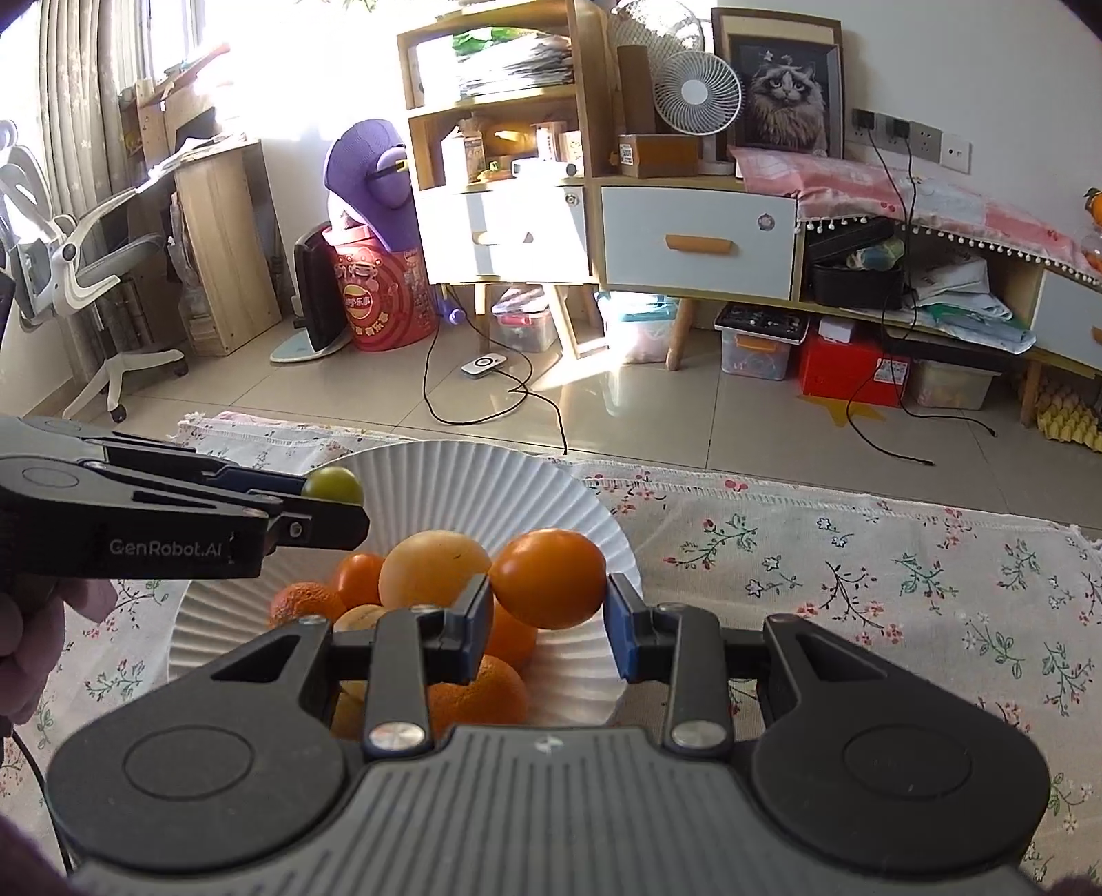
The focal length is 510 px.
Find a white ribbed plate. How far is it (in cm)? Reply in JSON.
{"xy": [487, 493], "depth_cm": 26.3}
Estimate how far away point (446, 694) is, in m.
0.14
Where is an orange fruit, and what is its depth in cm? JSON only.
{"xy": [549, 573], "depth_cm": 13.9}
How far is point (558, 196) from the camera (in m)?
0.89
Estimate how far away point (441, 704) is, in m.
0.14
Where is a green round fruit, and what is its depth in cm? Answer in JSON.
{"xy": [330, 483], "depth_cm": 19.4}
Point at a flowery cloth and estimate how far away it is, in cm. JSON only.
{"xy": [778, 540], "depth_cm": 25.0}
